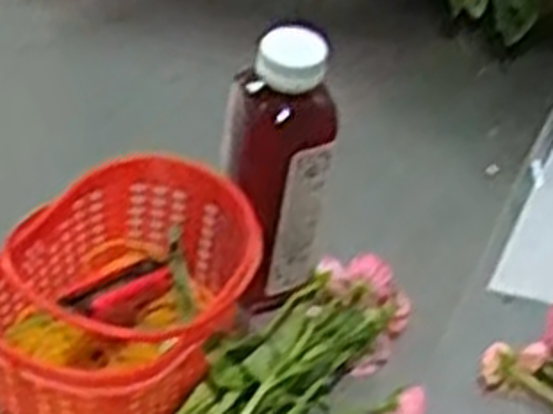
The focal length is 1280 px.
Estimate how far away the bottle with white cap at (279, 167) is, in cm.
83.6
